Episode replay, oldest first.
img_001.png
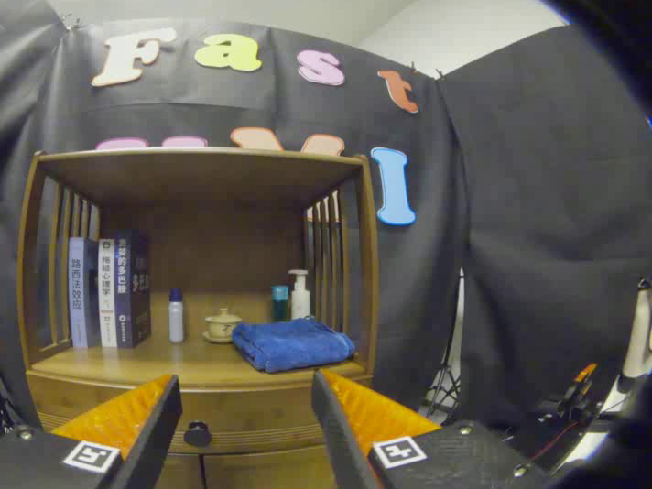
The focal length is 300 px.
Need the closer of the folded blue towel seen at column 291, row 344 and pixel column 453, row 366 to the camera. the folded blue towel seen at column 291, row 344
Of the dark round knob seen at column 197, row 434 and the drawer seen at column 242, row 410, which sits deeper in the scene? the drawer
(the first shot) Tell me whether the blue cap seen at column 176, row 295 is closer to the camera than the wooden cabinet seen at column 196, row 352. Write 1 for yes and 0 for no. 0
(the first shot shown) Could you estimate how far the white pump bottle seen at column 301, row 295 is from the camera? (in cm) ~67.3 cm
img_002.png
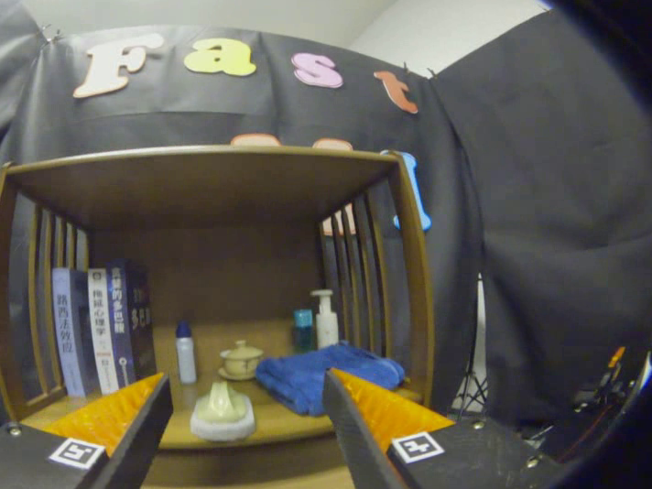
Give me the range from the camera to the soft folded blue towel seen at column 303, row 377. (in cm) ~35.5 cm
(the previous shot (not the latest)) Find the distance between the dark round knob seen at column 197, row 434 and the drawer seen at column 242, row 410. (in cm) ~7.9 cm
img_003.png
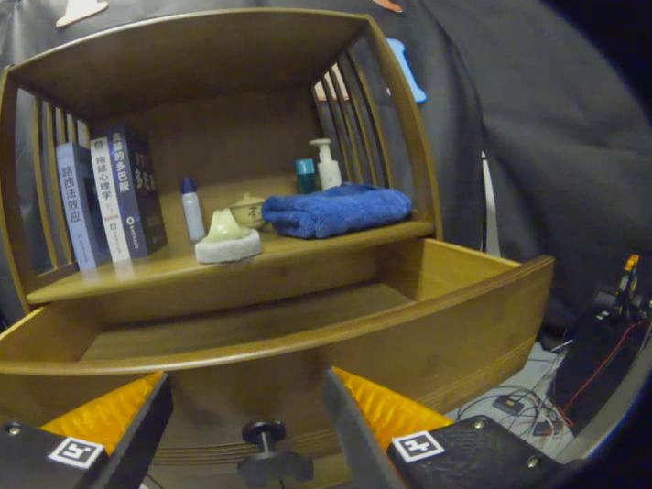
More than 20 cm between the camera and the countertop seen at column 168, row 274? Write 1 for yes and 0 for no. 1
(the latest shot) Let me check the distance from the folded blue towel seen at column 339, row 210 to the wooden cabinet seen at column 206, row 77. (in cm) ~41.9 cm
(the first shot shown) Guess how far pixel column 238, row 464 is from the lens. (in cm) ~31.8 cm
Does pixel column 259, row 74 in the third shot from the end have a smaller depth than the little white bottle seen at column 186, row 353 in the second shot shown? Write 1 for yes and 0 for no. 0
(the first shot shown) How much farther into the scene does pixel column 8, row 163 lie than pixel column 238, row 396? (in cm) ~10.8 cm
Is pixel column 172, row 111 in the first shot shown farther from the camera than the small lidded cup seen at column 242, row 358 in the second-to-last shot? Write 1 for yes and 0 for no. 1
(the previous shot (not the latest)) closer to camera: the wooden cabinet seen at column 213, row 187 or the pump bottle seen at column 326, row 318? the wooden cabinet
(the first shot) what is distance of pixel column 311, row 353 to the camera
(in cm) ~43.4 cm
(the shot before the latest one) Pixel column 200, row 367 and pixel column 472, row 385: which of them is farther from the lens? pixel column 472, row 385
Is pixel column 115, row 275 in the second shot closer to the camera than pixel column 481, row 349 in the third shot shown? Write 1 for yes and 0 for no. 0
